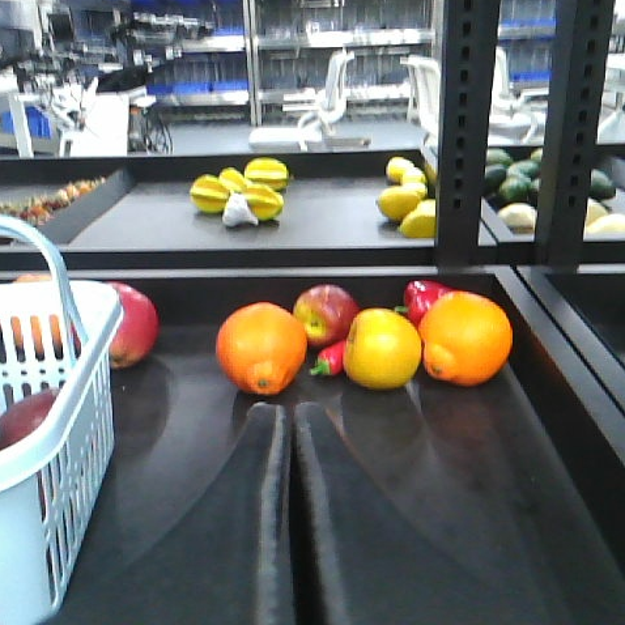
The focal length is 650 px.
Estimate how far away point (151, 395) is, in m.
0.69
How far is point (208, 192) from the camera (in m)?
1.32
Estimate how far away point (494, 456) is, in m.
0.58
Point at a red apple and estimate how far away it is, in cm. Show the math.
Pixel: (135, 340)
Opposite edges: (133, 289), (135, 363)
Apparent size = sqrt((135 - 133)^2 + (363 - 289)^2) = 74 px
Real size ≈ 8.4 cm
Distance from the camera = focal length * real size / apparent size = 650 * 8.4 / 74 = 73.8 cm
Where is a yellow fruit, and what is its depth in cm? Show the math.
Pixel: (382, 360)
Opposite edges: (378, 388), (388, 309)
Apparent size = sqrt((388 - 378)^2 + (388 - 309)^2) = 80 px
Real size ≈ 8.3 cm
Distance from the camera = focal length * real size / apparent size = 650 * 8.3 / 80 = 67.4 cm
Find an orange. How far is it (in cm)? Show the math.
Pixel: (262, 343)
Opposite edges: (235, 385), (285, 310)
Apparent size = sqrt((285 - 235)^2 + (385 - 310)^2) = 90 px
Real size ≈ 9.4 cm
Distance from the camera = focal length * real size / apparent size = 650 * 9.4 / 90 = 67.9 cm
